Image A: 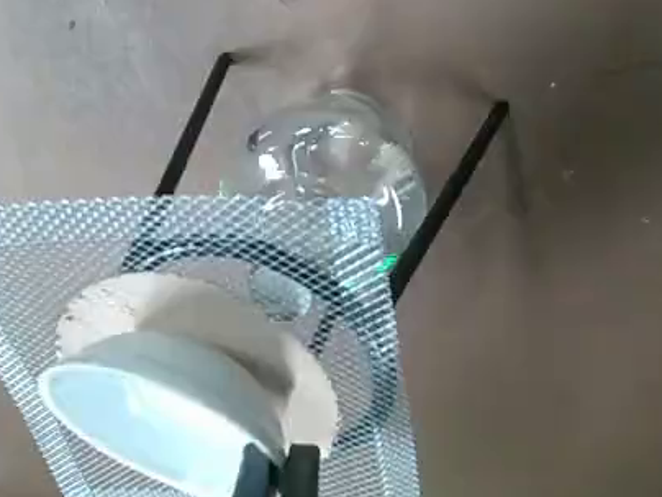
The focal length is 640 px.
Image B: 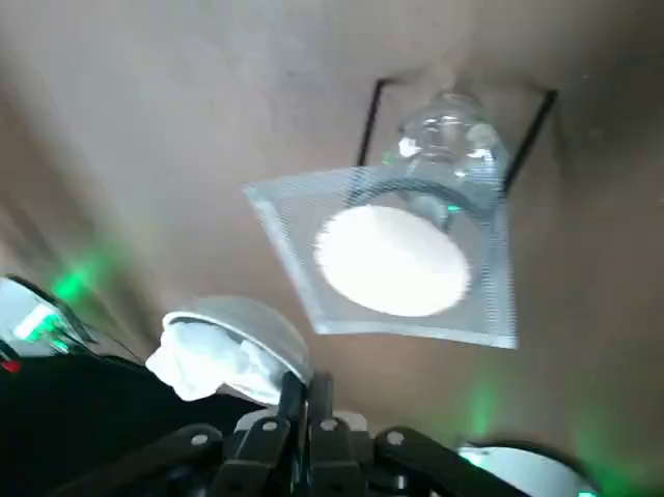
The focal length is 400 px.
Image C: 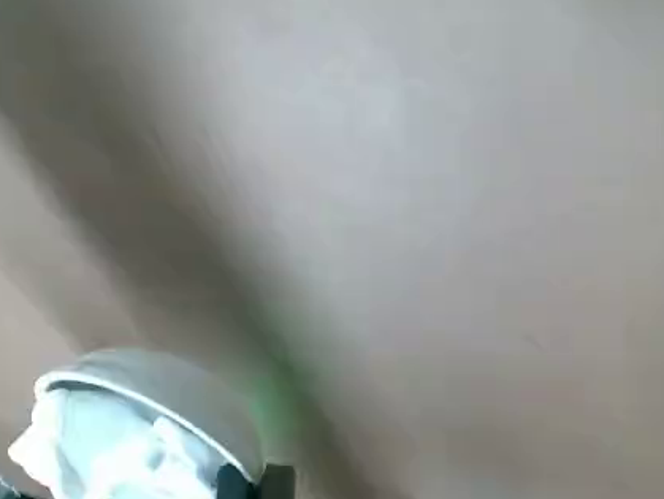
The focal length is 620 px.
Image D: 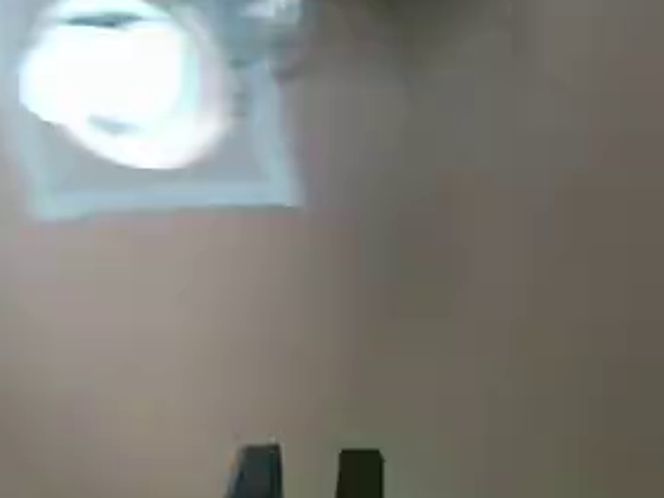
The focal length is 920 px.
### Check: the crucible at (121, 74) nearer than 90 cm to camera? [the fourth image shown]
yes

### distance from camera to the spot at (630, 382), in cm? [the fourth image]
It's 57.0 cm away.

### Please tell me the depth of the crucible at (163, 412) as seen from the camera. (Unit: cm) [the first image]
About 15.7 cm.

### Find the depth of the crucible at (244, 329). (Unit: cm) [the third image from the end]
About 14.1 cm.

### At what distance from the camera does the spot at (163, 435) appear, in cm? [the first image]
Around 16.2 cm.

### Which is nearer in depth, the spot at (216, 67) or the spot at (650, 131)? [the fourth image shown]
The spot at (216, 67) sits closer.

